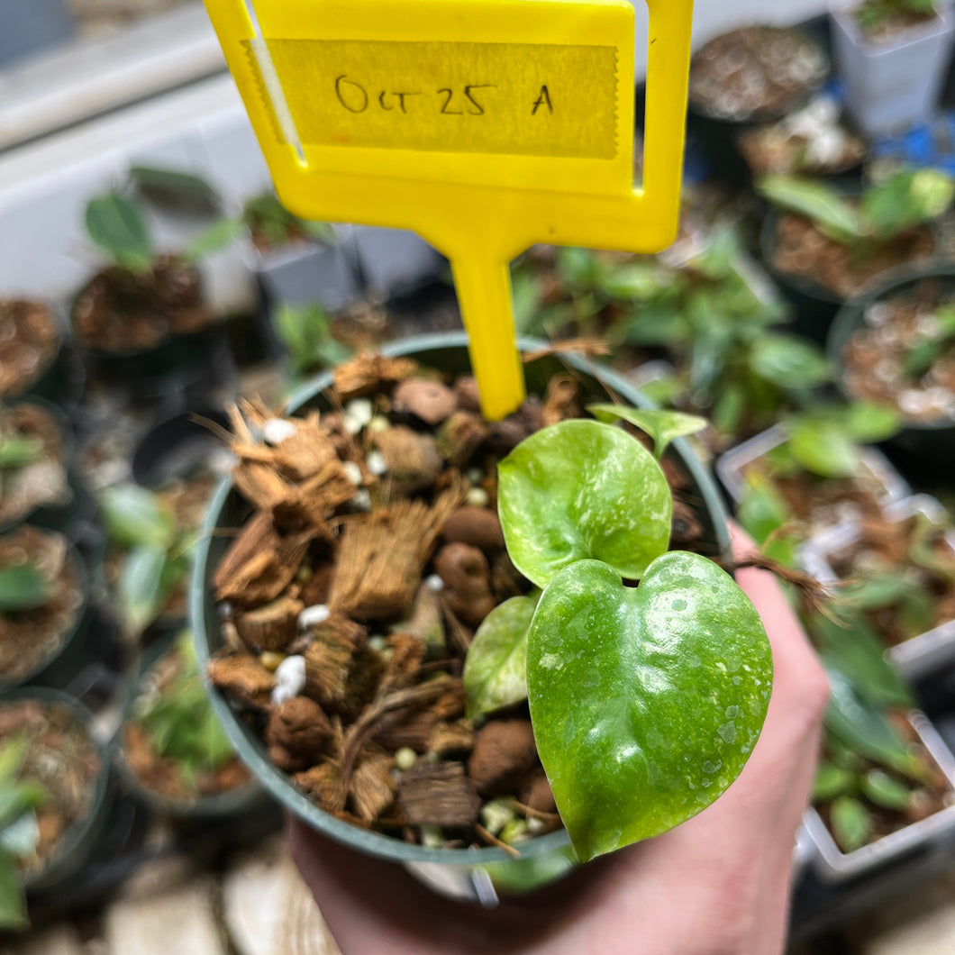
1. Is the heart-shaped green leaf at 645,695 at a shallower depth than the black plastic nursery pot at 252,749?
yes
2. Judging from the image, how far is the heart-shaped green leaf at 645,695 from the masking tape strip on label at 452,95?
101 mm
3. What distance is the masking tape strip on label at 452,95 from the camera at?
203 mm
4. How far are the spot at 503,645 and the black plastic nursery pot at 252,749 from each other?
53 mm
5. Can you tell how far the spot at 377,113 is from the camera?
210 mm
6. Any idea how far the spot at 377,113 is from the spot at 558,474?
71 mm
7. What's the depth of the spot at 358,111 in this frame?
211 mm
